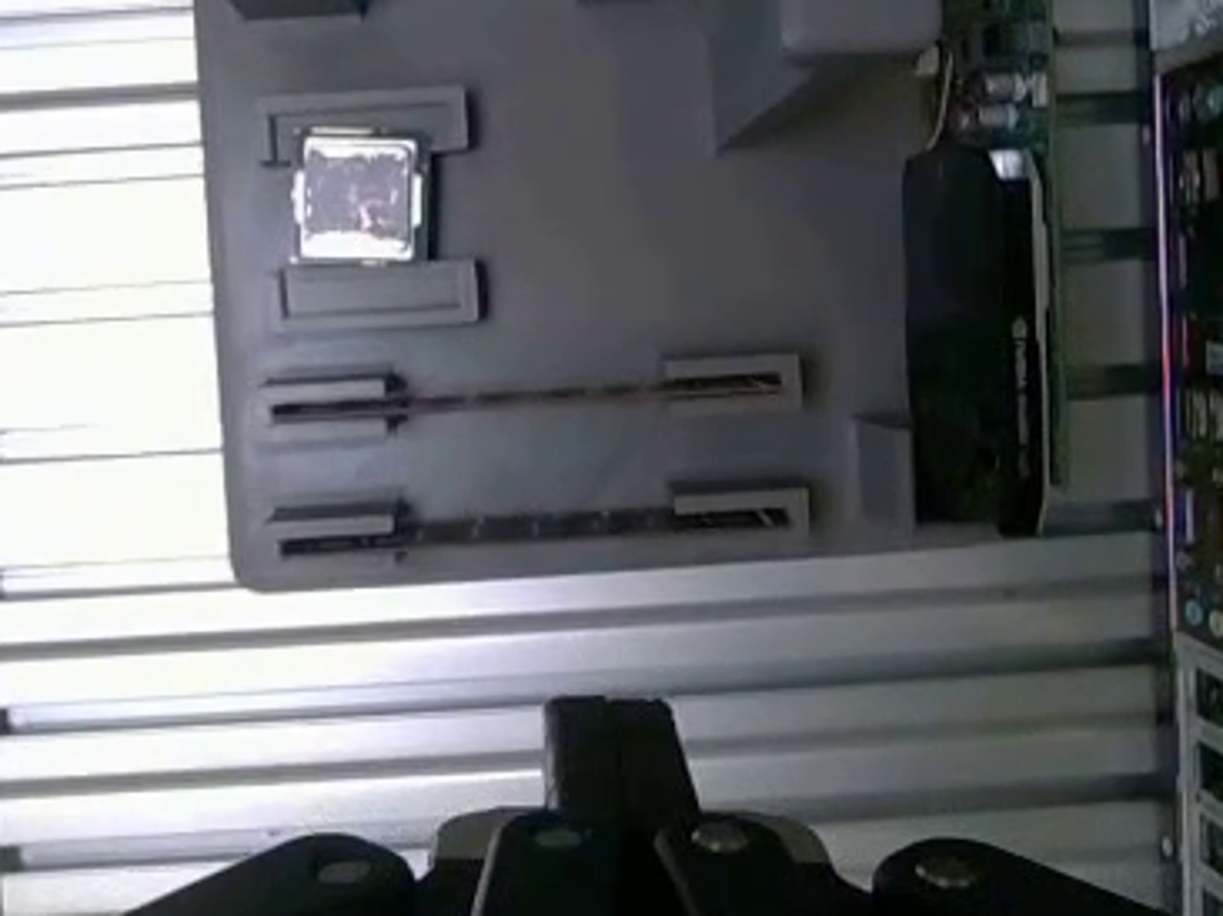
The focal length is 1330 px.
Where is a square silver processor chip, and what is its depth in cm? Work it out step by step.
Location: (362, 178)
Endpoints: (292, 197), (422, 197)
Size in pixels = 422 − 292 = 130 px
Actual size ≈ 3.5 cm
Distance = focal length × actual size / size in pixels = 1330 × 3.5 / 130 = 35.8 cm
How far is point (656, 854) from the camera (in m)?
0.115
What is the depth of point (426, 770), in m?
0.378
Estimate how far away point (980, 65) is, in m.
0.310
